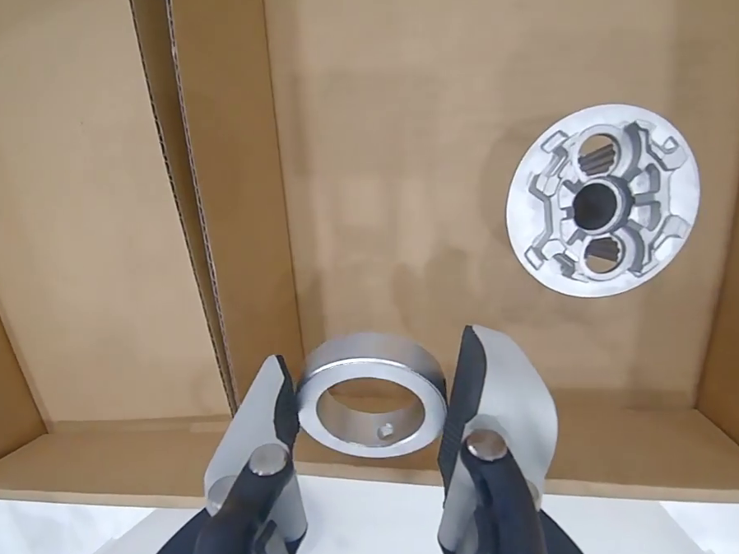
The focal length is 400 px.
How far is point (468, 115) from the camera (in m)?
0.175
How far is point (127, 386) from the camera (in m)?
0.262
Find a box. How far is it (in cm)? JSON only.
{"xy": [346, 82], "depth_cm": 18.1}
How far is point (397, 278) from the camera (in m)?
0.208
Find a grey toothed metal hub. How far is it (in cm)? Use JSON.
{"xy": [606, 227], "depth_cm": 13.8}
